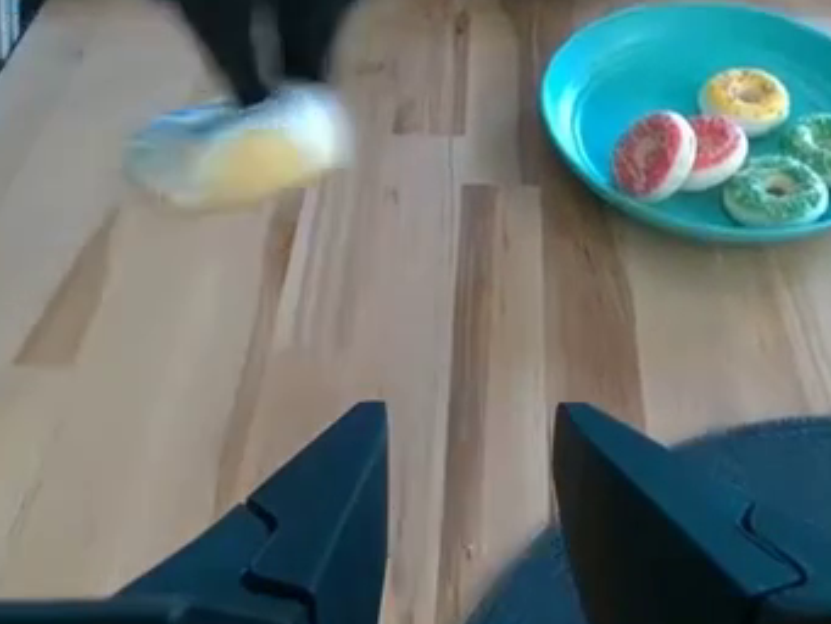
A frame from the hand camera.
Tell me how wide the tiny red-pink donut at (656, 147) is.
4.2 centimeters.
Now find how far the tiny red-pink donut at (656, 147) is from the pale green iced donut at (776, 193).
6.6 centimeters.
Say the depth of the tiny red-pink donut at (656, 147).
41.1 centimeters.
